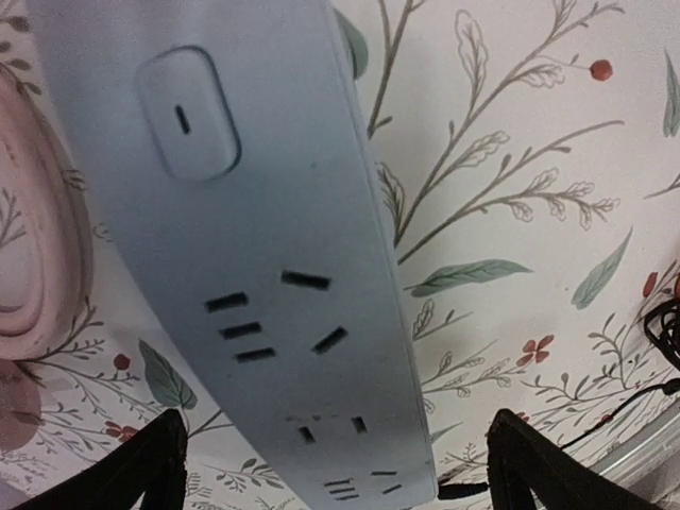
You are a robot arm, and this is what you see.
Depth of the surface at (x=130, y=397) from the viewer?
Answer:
110 millimeters.
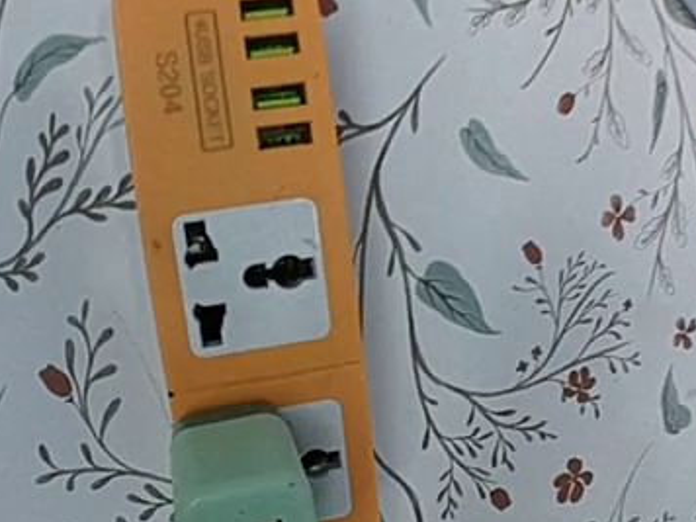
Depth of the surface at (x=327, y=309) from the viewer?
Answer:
159 millimeters.
